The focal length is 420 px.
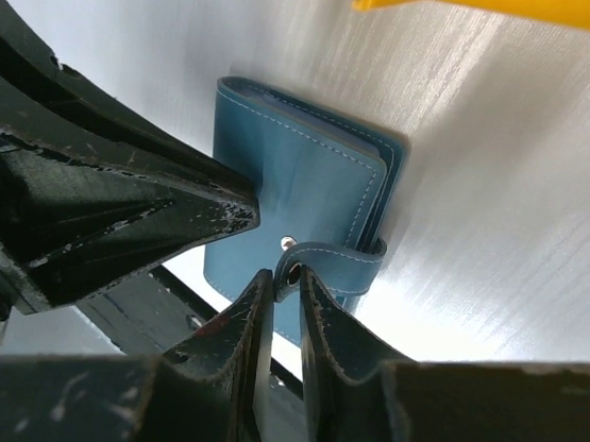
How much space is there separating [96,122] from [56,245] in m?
0.04

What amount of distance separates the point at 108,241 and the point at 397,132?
0.11m

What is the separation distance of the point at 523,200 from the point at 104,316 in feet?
1.08

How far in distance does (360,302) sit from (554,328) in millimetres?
74

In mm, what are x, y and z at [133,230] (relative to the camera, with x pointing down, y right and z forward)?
(3, -56, 144)

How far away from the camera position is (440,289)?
159 millimetres

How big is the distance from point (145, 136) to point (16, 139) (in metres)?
0.04

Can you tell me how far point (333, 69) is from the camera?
14.5cm

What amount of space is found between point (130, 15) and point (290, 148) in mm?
106

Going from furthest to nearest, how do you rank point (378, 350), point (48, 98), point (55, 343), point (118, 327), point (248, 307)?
point (55, 343) → point (118, 327) → point (48, 98) → point (248, 307) → point (378, 350)

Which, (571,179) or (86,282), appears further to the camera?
(86,282)

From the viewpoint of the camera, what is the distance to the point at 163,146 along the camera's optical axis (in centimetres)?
14.4

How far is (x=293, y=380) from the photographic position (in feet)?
0.79

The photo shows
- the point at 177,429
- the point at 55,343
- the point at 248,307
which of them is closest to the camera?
the point at 177,429

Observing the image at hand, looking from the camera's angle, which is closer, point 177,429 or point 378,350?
point 177,429

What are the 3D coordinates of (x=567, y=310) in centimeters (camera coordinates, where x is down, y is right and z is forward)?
(3.0, 9.0, 13.5)

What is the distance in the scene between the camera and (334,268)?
0.16 meters

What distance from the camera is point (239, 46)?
16.3 centimetres

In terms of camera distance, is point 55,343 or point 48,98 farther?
point 55,343

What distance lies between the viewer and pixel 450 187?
0.14 meters

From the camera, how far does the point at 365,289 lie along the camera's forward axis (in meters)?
0.16

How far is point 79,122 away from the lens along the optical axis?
13.1cm

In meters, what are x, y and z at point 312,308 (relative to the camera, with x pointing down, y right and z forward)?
(0.022, 0.004, 0.104)
